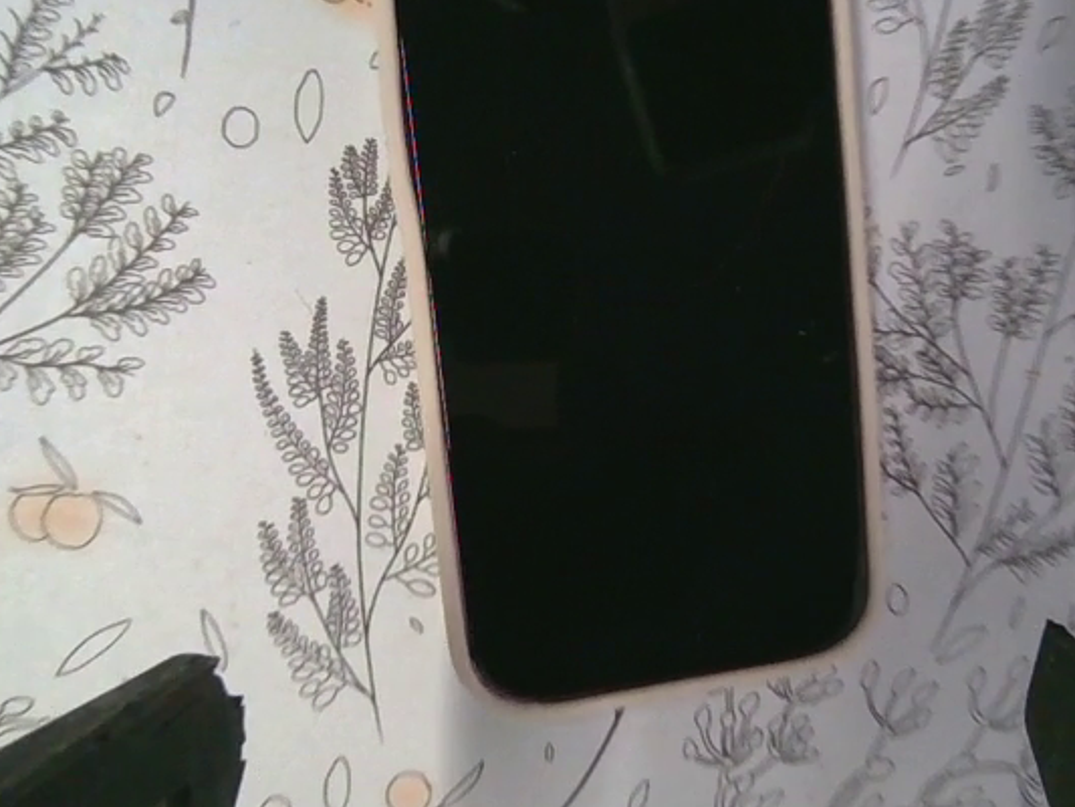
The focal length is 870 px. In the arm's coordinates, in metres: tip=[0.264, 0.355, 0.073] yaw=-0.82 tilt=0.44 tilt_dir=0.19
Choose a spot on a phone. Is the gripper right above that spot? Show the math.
Phone: pixel (622, 79)
Going straight down, the gripper lands at: (576, 562)
Offset right in the image ≈ 0.009 m
Offset up in the image ≈ 0.082 m
Image right, in the arm's axes = (cos(yaw), sin(yaw)) = (cos(-0.82), sin(-0.82)) = (0.682, -0.731)
Image up, in the arm's axes = (-sin(yaw), cos(yaw)) = (0.731, 0.682)
Move = offset right × image right + offset up × image up = 0.009 × (0.682, -0.731) + 0.082 × (0.731, 0.682) = (0.066, 0.049) m
New position = tip + move = (0.264, 0.355) + (0.066, 0.049) = (0.330, 0.404) m
Length of the move = √(0.066² + 0.049²) = 0.082 m
Lined up (within 0.02 m)? 0.082 ≥ 0.02, so no
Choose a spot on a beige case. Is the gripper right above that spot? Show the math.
Beige case: pixel (771, 670)
Going straight down, the gripper lands at: (576, 562)
Offset right in the image ≈ 0.038 m
Offset up in the image ≈ -0.024 m
Image right, in the arm's axes = (cos(yaw), sin(yaw)) = (cos(-0.82), sin(-0.82)) = (0.682, -0.731)
Image up, in the arm's axes = (-sin(yaw), cos(yaw)) = (0.731, 0.682)
Move = offset right × image right + offset up × image up = 0.038 × (0.682, -0.731) + (-0.024) × (0.731, 0.682) = (0.008, -0.044) m
New position = tip + move = (0.264, 0.355) + (0.008, -0.044) = (0.272, 0.311) m
Length of the move = √(0.008² + (-0.044)²) = 0.045 m
Lined up (within 0.02 m)? 0.045 ≥ 0.02, so no
